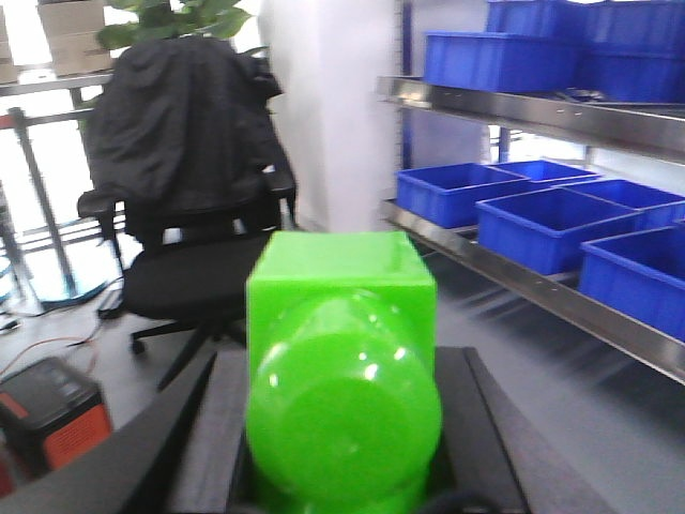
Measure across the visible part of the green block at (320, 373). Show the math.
Actual size ≈ 2.9 cm
Endpoints: (249, 373), (434, 373)
Apparent size = 434 - 249 = 185 px
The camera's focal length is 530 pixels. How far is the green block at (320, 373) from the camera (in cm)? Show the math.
Distance from the camera = focal length · actual size / apparent size = 530 · 2.9 / 185 = 8.3 cm
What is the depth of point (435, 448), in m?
0.079
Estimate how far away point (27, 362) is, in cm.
206.9
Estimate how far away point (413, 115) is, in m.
2.446
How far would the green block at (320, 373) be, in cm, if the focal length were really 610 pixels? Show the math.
Distance from the camera = focal length · actual size / apparent size = 610 · 2.9 / 185 = 9.6 cm
